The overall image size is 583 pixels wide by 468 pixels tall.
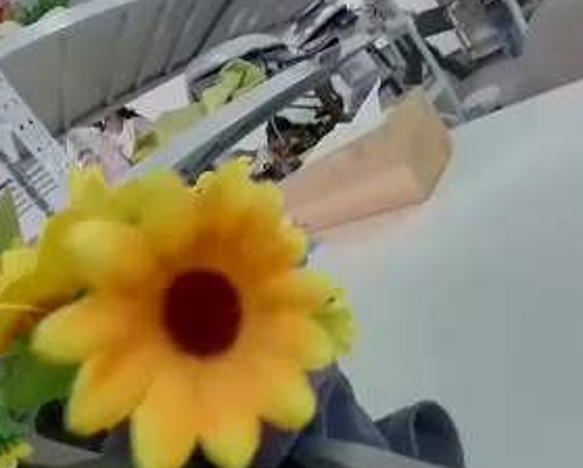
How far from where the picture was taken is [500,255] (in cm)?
18.4

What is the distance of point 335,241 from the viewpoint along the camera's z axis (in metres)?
0.357

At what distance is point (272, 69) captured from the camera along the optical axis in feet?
3.252

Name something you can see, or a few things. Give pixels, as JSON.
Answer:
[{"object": "sunflower", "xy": [189, 318]}]

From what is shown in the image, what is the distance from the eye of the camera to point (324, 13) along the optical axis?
54.19 inches

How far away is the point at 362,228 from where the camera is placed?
0.336 meters

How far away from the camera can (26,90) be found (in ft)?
2.125

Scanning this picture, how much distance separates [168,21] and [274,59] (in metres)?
0.395

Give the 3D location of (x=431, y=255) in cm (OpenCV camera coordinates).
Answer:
(10.4, 1.5, 22.7)

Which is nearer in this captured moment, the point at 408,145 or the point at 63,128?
the point at 408,145

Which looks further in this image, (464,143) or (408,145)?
(464,143)

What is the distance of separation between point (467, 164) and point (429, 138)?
0.150 feet

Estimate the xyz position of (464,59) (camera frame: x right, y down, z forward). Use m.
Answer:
(2.704, -2.729, 4.433)

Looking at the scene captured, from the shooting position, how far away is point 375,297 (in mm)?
228

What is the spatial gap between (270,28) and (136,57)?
1.053 metres

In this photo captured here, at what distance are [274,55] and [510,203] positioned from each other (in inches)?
40.22

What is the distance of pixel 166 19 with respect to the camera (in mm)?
931

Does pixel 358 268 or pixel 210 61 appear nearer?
pixel 358 268
